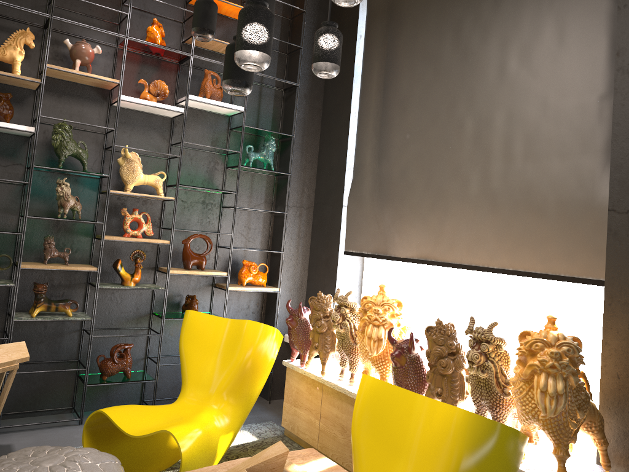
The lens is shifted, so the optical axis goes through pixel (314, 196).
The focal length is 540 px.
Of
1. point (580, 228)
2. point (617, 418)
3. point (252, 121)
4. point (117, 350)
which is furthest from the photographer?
point (252, 121)

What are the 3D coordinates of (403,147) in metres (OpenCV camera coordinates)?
(0.66, -0.37, 4.02)

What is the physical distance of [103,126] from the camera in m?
4.10

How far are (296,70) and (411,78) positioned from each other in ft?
4.08

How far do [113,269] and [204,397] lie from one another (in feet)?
4.70

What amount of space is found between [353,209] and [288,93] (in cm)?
130

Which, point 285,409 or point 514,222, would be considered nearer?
point 514,222

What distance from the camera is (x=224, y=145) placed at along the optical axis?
4.65 metres

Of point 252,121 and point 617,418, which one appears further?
point 252,121

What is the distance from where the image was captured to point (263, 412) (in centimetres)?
434

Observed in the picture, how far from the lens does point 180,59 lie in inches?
172

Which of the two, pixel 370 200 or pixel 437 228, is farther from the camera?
pixel 370 200

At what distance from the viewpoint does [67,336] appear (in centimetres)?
393

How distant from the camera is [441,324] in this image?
2.75m

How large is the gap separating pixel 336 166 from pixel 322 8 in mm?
1514

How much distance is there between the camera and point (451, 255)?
3.55 meters

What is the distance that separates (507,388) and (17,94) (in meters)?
3.59

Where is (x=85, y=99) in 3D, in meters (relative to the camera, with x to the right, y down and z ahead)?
(-1.70, -0.72, 4.02)

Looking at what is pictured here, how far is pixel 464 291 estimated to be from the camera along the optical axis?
12.4 ft

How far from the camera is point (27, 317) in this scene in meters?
3.60

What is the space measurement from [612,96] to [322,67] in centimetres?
1937

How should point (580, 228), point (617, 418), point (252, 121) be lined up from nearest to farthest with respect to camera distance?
point (617, 418) < point (580, 228) < point (252, 121)

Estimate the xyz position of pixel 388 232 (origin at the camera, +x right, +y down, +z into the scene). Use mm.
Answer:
(554, 265, 4067)
